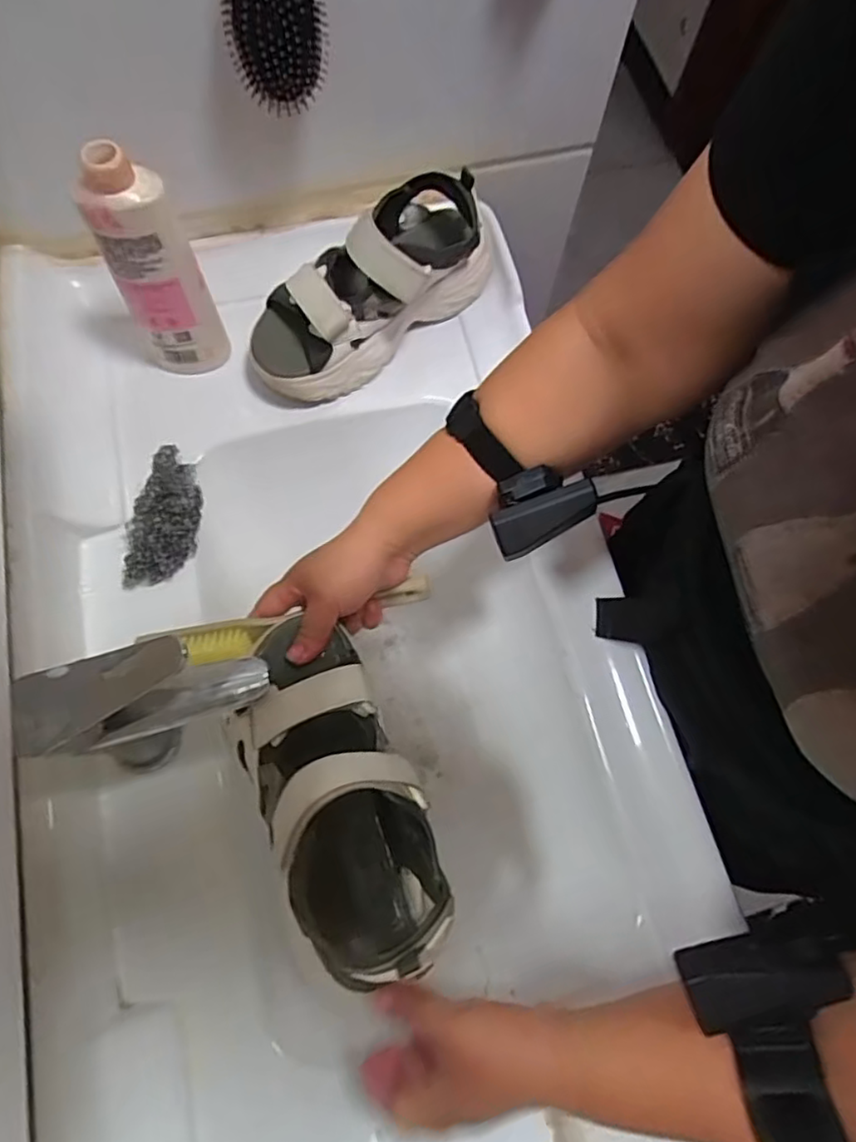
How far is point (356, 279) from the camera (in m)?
0.52
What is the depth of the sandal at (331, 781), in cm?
39.8
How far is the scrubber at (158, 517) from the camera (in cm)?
53.1
